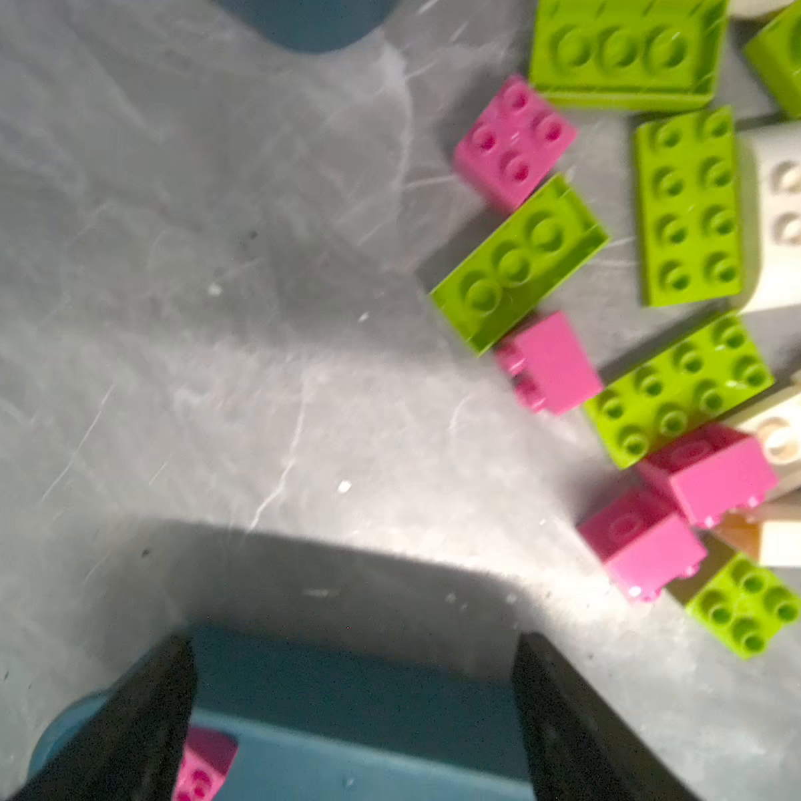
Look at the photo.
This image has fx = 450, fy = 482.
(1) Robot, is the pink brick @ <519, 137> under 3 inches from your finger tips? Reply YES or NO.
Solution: NO
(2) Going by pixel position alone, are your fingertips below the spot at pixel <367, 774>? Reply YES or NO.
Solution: NO
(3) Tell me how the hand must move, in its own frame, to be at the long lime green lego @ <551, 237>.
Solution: right by 3.0 inches, up by 2.5 inches and forward by 4.7 inches
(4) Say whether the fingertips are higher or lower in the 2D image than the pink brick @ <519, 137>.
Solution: lower
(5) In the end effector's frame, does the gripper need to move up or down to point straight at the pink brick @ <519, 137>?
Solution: up
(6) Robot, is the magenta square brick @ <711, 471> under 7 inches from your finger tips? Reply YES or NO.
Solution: YES
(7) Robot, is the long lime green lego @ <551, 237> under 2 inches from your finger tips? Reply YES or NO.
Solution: NO
